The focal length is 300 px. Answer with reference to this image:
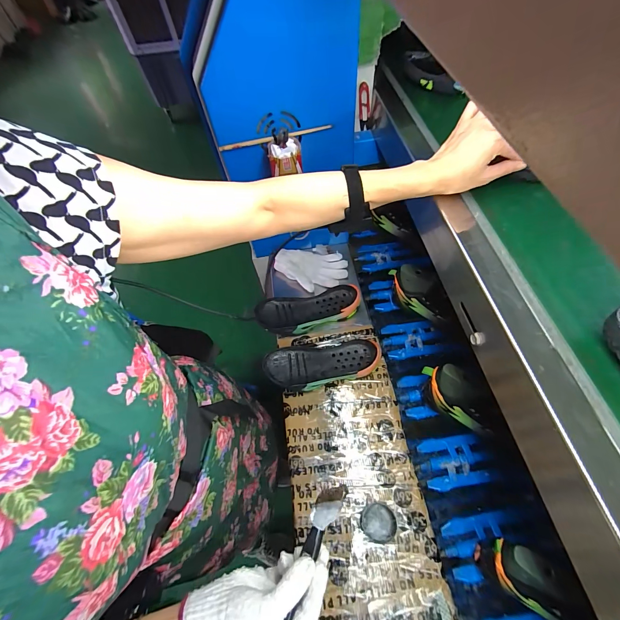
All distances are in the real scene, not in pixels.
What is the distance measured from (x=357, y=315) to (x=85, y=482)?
2.122ft

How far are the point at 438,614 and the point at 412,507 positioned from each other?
142mm

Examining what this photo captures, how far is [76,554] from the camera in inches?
7.52

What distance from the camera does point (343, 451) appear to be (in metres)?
0.61

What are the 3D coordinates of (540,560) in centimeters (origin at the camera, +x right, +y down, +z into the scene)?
(33.6, 36.4, 44.3)

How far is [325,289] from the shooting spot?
32.01 inches

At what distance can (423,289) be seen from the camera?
0.71 meters

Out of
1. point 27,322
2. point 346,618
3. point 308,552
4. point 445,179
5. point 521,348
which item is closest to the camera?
point 27,322

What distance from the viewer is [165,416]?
263 mm

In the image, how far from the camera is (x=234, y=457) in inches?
18.53

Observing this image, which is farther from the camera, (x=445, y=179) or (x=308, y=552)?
(x=445, y=179)

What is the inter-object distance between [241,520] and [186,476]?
1.050 feet

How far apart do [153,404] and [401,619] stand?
1.803 ft

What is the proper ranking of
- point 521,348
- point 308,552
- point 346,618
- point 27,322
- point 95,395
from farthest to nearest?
point 346,618 > point 308,552 > point 521,348 > point 95,395 > point 27,322

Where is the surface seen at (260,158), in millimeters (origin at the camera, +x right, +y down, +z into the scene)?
(-104, -322, 645)

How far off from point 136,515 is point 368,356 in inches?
20.48

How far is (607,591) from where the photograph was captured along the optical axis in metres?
0.47

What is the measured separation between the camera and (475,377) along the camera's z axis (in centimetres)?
57.0

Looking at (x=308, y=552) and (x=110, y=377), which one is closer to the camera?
(x=110, y=377)

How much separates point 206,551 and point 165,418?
416 millimetres

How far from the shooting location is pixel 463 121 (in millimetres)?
391

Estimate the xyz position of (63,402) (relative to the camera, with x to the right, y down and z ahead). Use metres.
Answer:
(-0.153, 0.058, 0.189)

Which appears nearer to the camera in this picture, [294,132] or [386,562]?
[386,562]
